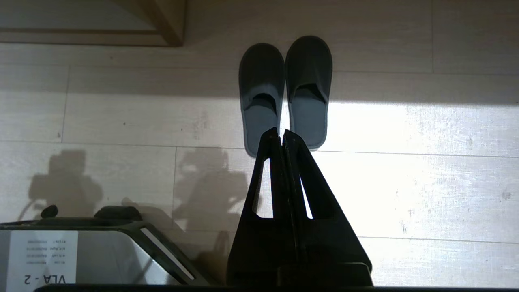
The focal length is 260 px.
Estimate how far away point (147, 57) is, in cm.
64.7
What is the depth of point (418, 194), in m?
0.601
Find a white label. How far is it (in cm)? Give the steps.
Pixel: (42, 248)
Edges: (8, 261), (76, 261)
Size in the image = 76 - 8 = 68 px
Actual size ~ 9.7 cm
Distance = focal length * actual size / size in the image = 260 * 9.7 / 68 = 37.1 cm
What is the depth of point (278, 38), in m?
0.640
